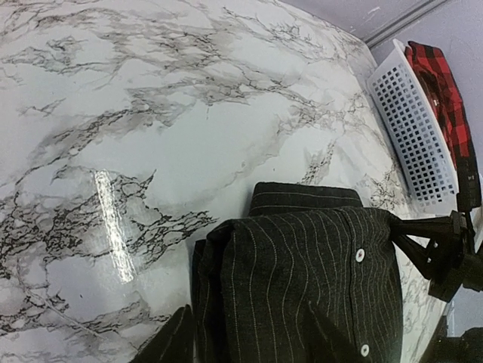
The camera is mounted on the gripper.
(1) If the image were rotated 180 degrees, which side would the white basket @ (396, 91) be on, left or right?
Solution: Left.
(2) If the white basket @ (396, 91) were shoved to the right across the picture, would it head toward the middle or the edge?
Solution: The edge.
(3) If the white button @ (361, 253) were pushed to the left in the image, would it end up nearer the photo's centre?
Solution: Yes.
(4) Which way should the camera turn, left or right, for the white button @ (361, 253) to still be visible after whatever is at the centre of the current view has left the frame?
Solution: Right.
